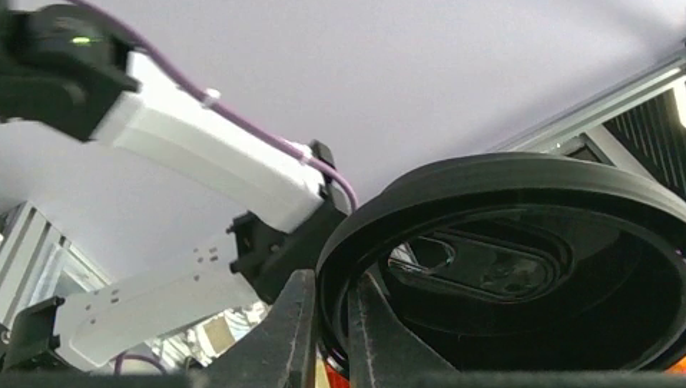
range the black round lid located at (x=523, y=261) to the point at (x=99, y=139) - 35.5 cm
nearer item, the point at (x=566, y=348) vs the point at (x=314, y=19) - The point at (x=566, y=348)
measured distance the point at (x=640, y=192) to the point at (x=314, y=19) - 70.7 cm
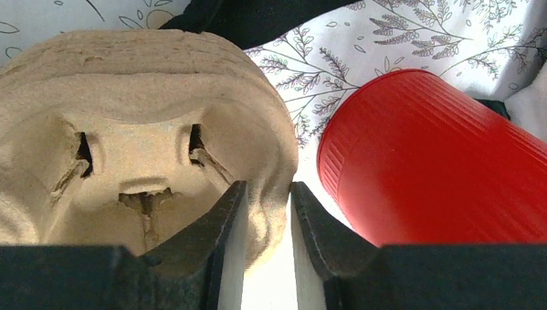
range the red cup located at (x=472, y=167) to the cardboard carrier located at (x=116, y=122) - 14.1 cm
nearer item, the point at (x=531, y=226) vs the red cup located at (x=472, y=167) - The point at (x=531, y=226)
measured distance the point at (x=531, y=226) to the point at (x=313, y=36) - 13.0 cm
